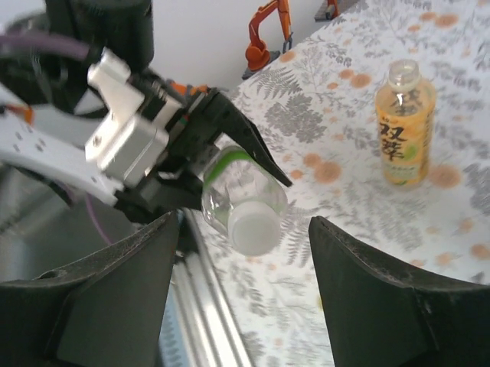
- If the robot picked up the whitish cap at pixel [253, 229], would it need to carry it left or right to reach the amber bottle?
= right
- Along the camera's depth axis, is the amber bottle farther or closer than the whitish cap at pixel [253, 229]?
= farther
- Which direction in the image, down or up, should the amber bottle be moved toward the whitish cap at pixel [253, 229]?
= down
